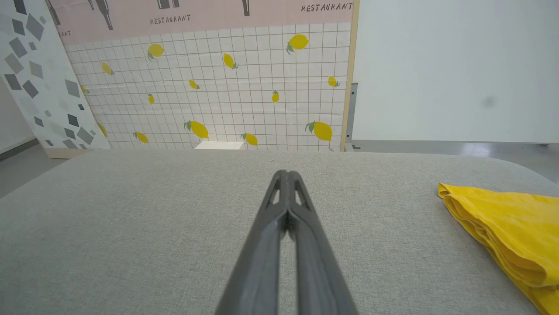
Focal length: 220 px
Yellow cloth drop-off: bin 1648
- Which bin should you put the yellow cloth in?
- Bin 1648
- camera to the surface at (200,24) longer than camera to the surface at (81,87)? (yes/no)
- No
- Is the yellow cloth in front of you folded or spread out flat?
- Folded
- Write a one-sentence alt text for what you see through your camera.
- A grey tabletop with a yellow cloth at the right edge and a lemon-patterned panel behind it.
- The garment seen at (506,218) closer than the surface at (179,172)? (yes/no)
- Yes
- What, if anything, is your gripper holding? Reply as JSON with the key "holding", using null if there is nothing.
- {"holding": null}
